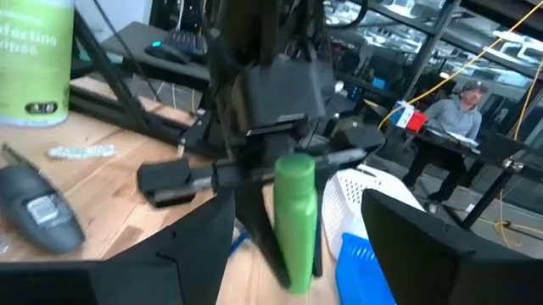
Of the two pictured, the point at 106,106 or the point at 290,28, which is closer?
the point at 290,28

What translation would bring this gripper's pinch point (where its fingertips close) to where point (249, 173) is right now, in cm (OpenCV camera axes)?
(-3.0, -0.4, 8.3)

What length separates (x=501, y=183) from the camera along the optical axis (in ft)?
8.517

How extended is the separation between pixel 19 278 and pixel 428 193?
3.597 metres

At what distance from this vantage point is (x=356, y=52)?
11.524ft

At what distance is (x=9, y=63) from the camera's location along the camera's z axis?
36.9cm

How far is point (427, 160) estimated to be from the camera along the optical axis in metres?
2.788

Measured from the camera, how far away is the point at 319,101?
0.541 ft

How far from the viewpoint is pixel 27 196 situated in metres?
0.264

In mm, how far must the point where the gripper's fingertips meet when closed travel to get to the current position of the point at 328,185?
396

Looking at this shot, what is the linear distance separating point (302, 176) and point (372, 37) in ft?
12.409

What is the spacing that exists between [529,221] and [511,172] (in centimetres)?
208.4

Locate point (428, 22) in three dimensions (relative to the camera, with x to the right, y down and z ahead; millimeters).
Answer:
(1836, -1578, 3298)

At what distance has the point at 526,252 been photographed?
8.957 ft

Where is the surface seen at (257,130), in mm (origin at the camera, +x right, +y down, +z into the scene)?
(-12, -14, 171)

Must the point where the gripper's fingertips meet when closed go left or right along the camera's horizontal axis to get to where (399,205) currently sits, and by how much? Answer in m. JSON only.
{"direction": "right", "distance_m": 0.029}

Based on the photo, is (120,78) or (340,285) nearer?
(340,285)

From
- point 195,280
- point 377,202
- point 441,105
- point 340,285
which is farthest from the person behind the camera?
point 441,105

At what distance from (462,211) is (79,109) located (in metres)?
3.610

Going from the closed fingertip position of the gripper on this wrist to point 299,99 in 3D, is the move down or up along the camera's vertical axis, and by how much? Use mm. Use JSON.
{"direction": "up", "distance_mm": 49}

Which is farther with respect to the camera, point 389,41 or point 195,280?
point 389,41

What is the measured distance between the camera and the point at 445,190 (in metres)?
2.984

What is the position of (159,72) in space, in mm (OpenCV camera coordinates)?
(-337, -231, 789)

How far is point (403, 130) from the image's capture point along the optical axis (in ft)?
6.796

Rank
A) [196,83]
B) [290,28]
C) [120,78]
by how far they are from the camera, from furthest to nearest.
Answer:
1. [196,83]
2. [120,78]
3. [290,28]

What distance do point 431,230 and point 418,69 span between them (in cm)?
394.0

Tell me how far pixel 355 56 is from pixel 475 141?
1797 mm
